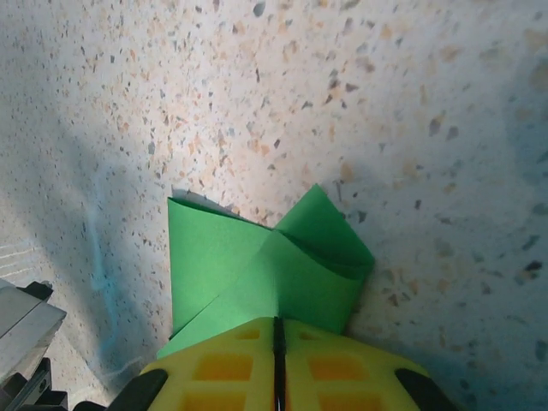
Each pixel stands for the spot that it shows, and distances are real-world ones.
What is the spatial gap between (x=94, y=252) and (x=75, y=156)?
0.050 metres

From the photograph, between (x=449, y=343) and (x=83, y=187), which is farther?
(x=83, y=187)

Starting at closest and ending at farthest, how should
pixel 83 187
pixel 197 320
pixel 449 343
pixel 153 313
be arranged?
pixel 449 343
pixel 197 320
pixel 153 313
pixel 83 187

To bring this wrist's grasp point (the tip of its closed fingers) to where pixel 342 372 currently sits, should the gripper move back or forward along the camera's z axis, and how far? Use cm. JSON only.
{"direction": "back", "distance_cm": 2.3}

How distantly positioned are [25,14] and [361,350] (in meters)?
0.220

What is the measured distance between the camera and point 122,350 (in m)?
0.176

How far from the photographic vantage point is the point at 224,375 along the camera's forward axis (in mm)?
74

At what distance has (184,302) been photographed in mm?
123

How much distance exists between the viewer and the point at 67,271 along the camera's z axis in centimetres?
20.9

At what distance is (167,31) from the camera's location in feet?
0.334

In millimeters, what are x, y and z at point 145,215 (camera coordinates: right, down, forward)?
(-51, 3, 132)

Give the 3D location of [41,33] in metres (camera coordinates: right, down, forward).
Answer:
(-0.115, -0.086, 0.163)

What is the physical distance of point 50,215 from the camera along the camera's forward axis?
20.9cm

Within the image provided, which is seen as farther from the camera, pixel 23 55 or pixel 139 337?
pixel 23 55

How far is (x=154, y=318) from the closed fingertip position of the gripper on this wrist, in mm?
76

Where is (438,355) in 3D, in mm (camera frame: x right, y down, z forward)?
(33, 30, 67)

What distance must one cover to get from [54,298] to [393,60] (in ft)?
0.890

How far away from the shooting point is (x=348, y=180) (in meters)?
0.073

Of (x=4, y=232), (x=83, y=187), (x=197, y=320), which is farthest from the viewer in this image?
(x=4, y=232)

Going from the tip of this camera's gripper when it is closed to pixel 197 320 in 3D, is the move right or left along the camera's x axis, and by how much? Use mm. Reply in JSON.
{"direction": "left", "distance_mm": 29}

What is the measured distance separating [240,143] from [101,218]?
0.103 m

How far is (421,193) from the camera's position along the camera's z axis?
0.063 m

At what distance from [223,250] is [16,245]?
277 mm

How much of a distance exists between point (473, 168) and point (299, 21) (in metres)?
0.047

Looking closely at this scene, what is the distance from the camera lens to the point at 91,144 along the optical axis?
15.1 centimetres

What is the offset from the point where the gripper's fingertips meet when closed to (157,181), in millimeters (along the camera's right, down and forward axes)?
(-44, -45, 29)

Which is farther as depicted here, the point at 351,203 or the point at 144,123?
the point at 144,123
